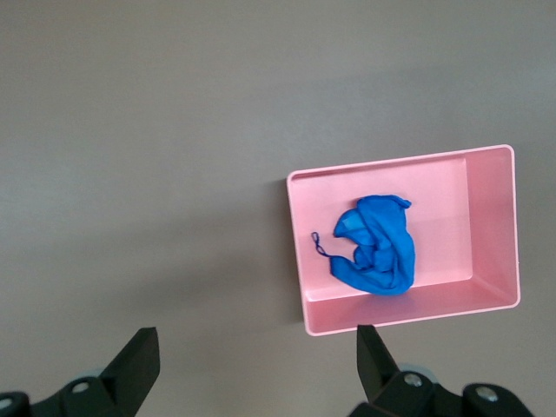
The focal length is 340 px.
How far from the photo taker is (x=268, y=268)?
1.906ft

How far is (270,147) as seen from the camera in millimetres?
556

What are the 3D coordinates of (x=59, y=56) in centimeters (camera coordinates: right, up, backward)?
(-34.9, 24.4, -52.7)

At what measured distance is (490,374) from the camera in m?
0.62

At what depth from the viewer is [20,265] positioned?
566mm

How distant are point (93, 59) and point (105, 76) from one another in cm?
3.2

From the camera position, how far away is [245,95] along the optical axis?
0.54m

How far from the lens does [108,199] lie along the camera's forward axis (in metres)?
0.56

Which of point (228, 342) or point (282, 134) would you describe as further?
point (228, 342)

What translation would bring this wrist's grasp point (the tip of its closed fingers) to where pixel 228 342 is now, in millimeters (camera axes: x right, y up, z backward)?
(-80, -176, -431)

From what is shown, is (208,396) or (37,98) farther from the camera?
(208,396)

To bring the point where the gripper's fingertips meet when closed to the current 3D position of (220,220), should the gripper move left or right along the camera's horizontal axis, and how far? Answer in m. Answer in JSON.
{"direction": "left", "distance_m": 0.090}

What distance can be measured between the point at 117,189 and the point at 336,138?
373 millimetres

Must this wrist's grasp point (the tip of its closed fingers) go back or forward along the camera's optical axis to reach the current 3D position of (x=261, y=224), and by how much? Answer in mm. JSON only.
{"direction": "forward", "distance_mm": 407}

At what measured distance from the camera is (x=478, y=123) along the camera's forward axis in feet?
1.84

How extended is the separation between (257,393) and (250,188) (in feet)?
1.23

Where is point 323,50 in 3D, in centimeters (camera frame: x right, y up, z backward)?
(7.0, 25.6, -53.9)

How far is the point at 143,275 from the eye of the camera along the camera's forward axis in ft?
1.89

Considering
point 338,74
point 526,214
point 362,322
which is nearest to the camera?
point 362,322

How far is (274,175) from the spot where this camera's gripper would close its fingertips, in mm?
415

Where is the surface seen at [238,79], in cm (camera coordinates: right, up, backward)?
(-6.7, 21.0, -54.1)

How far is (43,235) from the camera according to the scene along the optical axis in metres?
0.56

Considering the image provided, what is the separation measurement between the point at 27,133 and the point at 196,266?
34.9 cm

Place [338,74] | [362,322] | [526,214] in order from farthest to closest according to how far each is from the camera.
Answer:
[526,214]
[338,74]
[362,322]

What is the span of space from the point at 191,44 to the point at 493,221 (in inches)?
21.77

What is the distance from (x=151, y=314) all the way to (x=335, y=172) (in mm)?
401

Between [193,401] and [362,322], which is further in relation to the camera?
[193,401]
